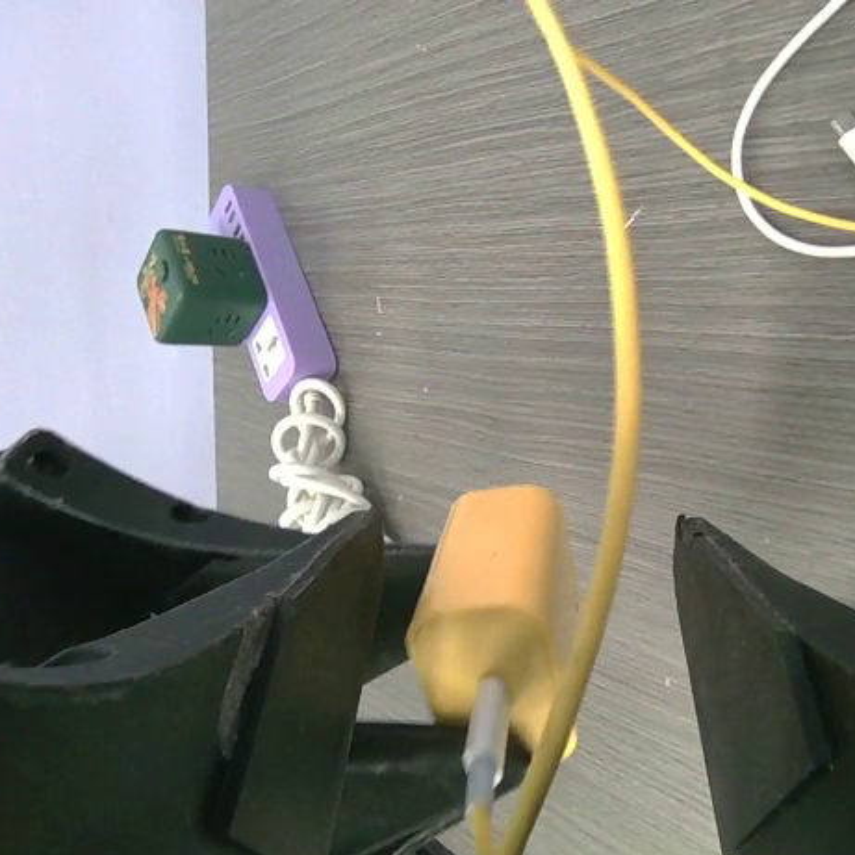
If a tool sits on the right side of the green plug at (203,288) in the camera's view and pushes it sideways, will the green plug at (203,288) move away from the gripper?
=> Yes.
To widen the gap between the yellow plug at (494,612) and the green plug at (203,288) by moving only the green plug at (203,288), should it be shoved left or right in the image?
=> Left.
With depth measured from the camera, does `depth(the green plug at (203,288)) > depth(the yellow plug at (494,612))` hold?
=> Yes.
